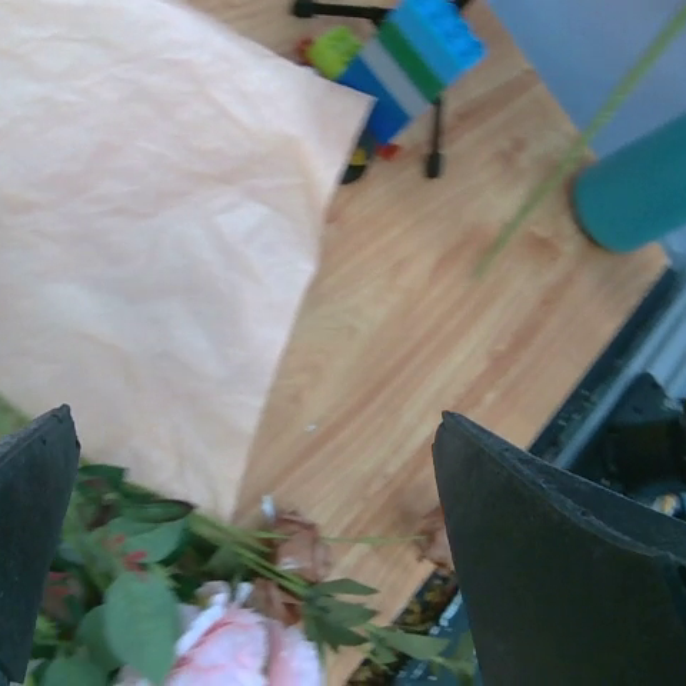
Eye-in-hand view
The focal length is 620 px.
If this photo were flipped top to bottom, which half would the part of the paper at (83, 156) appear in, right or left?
left

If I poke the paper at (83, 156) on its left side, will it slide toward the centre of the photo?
yes

